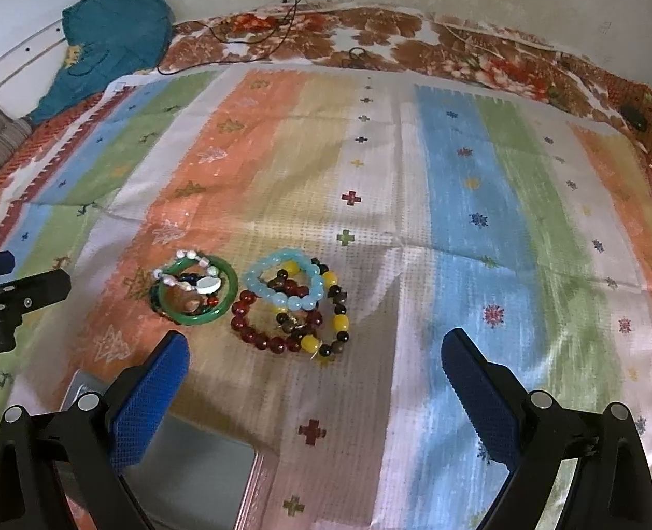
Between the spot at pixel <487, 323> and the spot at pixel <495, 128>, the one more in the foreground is the spot at pixel <487, 323>.
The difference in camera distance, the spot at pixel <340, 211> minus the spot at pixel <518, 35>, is -10.0 inches.
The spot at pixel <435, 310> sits 10.0 inches from the camera.
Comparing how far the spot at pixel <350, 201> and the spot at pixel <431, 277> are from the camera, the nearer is the spot at pixel <431, 277>.
